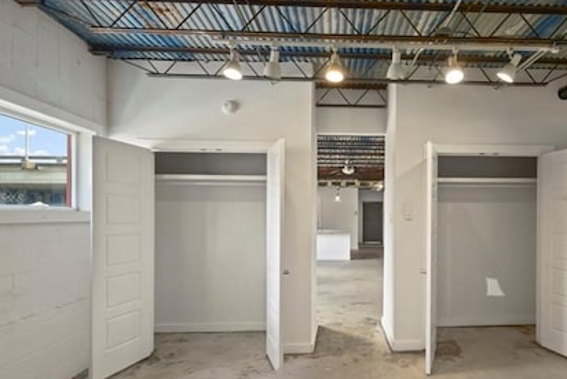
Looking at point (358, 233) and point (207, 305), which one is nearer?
point (207, 305)

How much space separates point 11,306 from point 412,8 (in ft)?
13.1

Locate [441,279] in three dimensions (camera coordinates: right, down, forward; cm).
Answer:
(220, 124, 427)

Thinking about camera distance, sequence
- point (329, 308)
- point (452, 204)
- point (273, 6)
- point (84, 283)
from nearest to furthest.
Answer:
1. point (273, 6)
2. point (84, 283)
3. point (452, 204)
4. point (329, 308)

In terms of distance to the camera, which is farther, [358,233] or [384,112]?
[358,233]

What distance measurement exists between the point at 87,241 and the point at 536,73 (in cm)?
533

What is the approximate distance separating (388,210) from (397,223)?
1.56 ft

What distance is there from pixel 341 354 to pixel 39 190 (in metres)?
3.31

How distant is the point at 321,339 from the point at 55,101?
144 inches

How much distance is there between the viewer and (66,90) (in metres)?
3.73

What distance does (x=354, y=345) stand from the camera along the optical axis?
149 inches

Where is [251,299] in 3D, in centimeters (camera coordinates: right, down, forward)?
(-38, 148, 452)

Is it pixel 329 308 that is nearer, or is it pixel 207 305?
pixel 207 305

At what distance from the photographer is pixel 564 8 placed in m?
2.67

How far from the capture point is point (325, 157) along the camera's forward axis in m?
9.32

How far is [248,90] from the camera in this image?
4.10 metres

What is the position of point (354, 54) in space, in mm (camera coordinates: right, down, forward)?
(829, -1479, 3813)

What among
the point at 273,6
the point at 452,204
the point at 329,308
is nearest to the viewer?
the point at 273,6

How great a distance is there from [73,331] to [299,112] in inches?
124

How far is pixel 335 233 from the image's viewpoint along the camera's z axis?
1124cm

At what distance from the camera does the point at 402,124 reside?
3.83 meters

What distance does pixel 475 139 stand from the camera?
3.72m

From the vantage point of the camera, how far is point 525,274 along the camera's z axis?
4.10m
